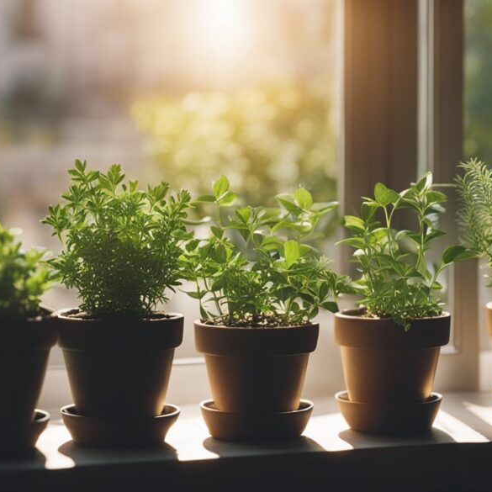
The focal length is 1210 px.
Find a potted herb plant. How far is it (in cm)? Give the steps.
Location: (119, 303)
Endpoints: (119, 166), (121, 445)
Span in the image = √((121 - 119)² + (445 - 166)²) = 279 px
Actual span ≈ 25.9 cm
Distance = focal length × actual span / span in the image = 1210 × 25.9 / 279 = 112.3 cm
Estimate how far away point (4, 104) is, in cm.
137.7
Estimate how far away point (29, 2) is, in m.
1.380
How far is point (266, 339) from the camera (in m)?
1.119
